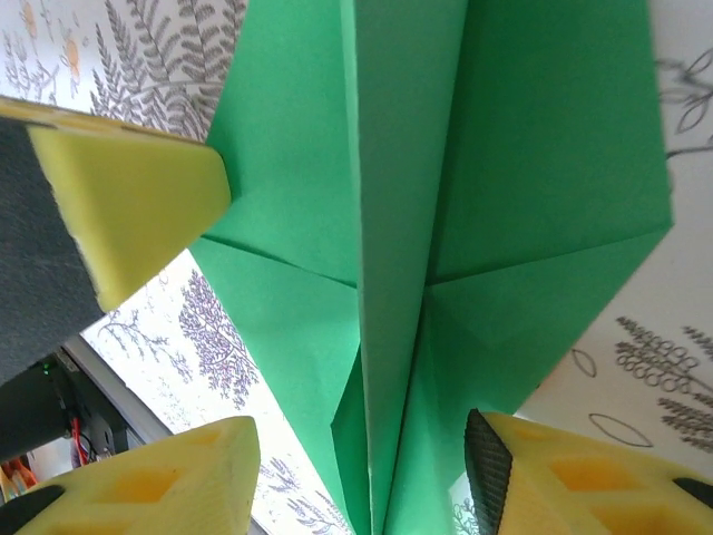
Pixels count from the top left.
Range to point (569, 55)?
A. 4.2 cm
B. 7.6 cm
B. 7.6 cm

Range to the paper at (446, 223)?
A. 1.5 cm
B. 9.8 cm
C. 2.8 cm
D. 5.2 cm
B. 9.8 cm

Range to point (15, 215)?
A. 7.3 cm
B. 4.3 cm
A. 7.3 cm

Range to point (616, 268)?
A. 12.5 cm
B. 5.2 cm
C. 8.0 cm
D. 3.3 cm
C. 8.0 cm

Range to point (213, 221)?
A. 10.9 cm
B. 17.2 cm
A. 10.9 cm

Range to point (348, 263)?
A. 5.6 cm
B. 12.1 cm
C. 2.6 cm
B. 12.1 cm

